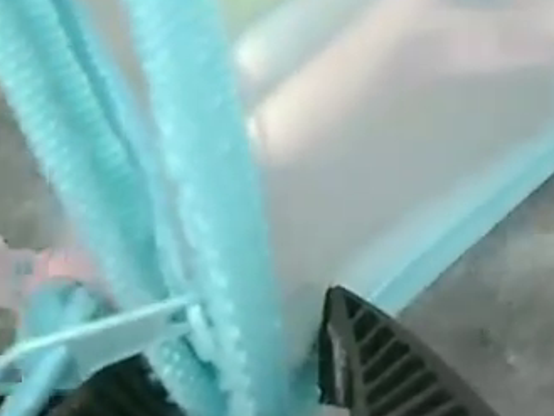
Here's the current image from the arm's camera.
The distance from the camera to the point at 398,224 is 7.6 inches.
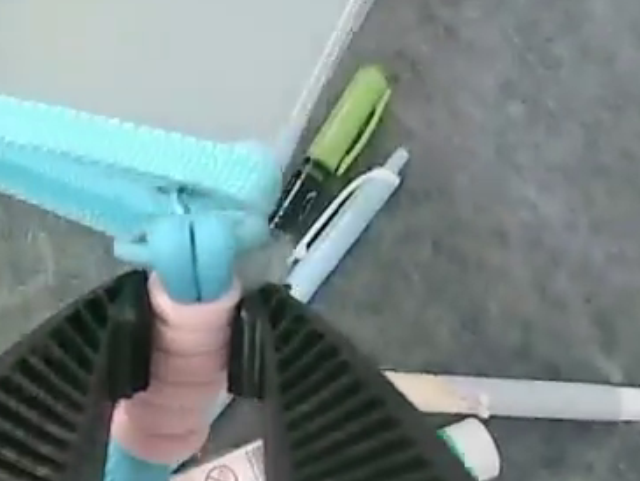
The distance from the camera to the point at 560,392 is 11.4 inches.
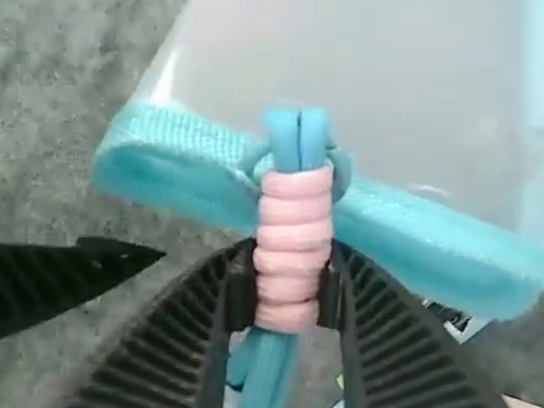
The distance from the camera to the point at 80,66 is 9.4 inches.
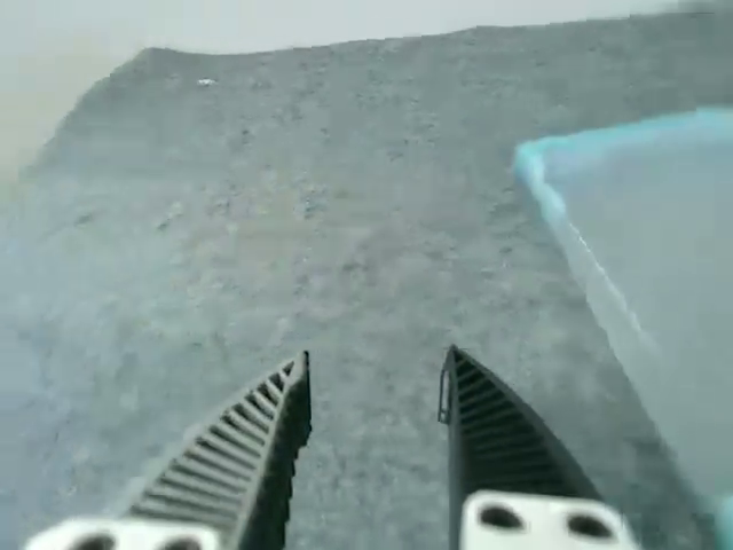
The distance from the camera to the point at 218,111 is 17.2 inches.
